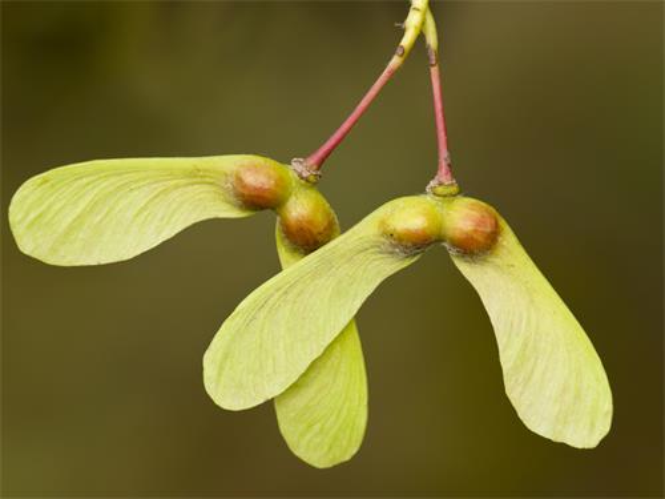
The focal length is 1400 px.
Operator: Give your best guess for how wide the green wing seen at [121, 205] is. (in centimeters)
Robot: About 1.2 centimeters across.
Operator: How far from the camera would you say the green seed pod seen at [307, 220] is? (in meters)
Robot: Close to 0.172 meters.
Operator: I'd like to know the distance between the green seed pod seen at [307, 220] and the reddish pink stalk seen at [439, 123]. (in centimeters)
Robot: Around 2.1 centimeters.
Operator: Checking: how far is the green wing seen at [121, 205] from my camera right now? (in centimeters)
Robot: 17.2 centimeters or so.
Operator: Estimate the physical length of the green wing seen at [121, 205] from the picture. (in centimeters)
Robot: around 3.3 centimeters
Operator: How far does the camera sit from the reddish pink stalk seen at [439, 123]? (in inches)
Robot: 6.5 inches or so.
